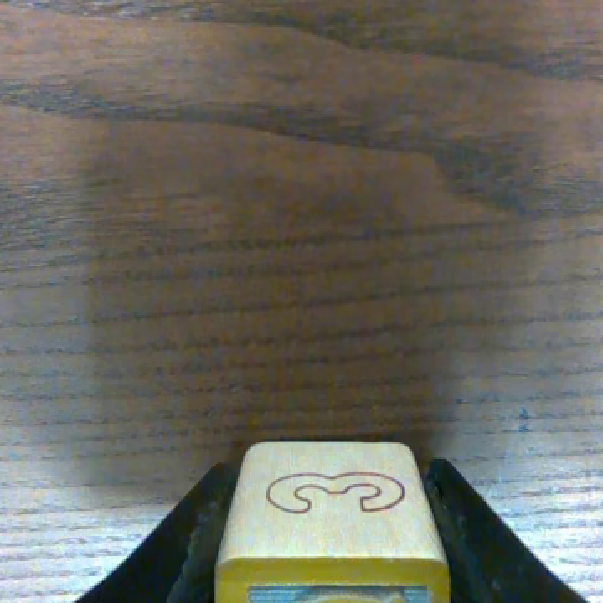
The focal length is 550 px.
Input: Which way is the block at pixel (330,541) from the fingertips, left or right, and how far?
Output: Probably 0.2cm to the right.
